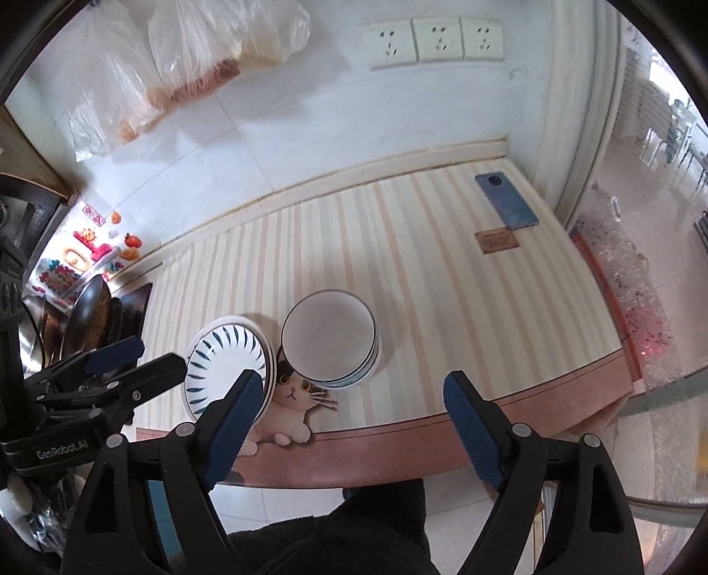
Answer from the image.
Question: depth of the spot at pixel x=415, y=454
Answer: 30.9 cm.

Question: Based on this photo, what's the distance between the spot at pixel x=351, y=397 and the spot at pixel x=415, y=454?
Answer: 12.1 cm.

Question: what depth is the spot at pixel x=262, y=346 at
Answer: 39.0 cm.

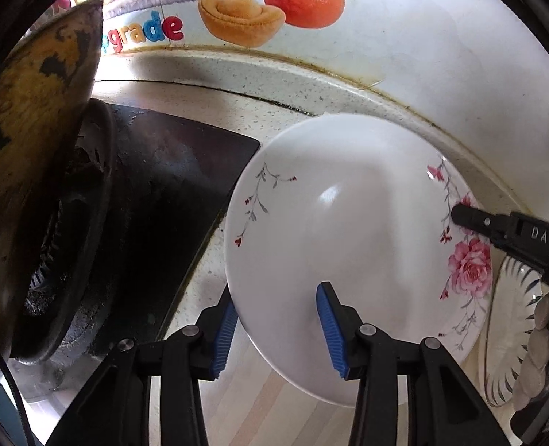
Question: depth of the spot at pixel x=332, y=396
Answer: 9.0 cm.

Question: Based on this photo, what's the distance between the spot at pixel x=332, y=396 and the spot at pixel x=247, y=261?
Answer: 9.1 cm.

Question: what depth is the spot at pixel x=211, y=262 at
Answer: 14.2 cm.

